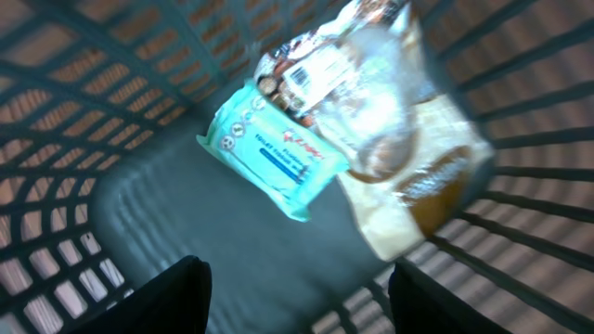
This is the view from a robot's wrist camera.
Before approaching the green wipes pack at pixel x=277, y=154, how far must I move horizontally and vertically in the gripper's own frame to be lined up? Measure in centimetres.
left by 1.9 centimetres, down by 3.7 centimetres
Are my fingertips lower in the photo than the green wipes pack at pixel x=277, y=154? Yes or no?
yes
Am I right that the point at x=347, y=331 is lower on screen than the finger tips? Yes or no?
yes
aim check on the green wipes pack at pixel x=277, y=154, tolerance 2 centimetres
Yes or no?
no
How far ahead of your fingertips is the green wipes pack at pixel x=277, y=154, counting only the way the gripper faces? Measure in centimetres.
17.9 centimetres
